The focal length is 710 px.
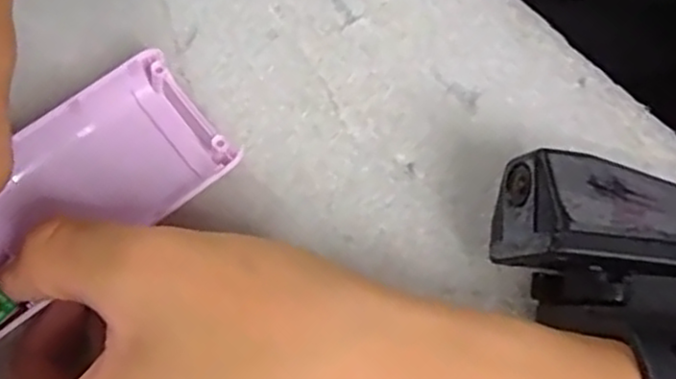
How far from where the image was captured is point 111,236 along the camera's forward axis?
14.9 cm

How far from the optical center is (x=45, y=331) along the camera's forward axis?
0.585 ft

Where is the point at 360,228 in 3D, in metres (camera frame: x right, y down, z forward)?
(0.006, 0.011, 0.207)

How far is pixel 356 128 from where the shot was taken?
0.701 feet

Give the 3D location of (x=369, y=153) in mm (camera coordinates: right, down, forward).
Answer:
(8, -10, 212)

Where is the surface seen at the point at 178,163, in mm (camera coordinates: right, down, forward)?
(-47, -8, 201)

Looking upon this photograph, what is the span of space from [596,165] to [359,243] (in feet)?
0.21

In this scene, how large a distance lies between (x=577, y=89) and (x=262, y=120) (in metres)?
0.10

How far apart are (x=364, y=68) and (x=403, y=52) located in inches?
0.52

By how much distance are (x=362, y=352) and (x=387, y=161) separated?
87 millimetres

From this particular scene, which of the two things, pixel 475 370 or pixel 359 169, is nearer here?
pixel 475 370

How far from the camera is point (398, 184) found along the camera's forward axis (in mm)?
211

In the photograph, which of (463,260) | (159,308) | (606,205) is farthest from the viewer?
(463,260)

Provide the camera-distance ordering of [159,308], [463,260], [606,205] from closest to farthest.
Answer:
1. [159,308]
2. [606,205]
3. [463,260]

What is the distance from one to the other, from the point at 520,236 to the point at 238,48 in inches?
3.91

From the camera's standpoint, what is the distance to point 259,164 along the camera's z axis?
0.21m

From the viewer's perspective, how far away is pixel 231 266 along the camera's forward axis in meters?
0.14

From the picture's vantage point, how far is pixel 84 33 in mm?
214

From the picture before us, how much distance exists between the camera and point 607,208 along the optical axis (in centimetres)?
17.5

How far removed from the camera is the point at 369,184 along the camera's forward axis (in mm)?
210

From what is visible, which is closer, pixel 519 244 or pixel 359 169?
pixel 519 244

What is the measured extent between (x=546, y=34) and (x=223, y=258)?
0.14 metres
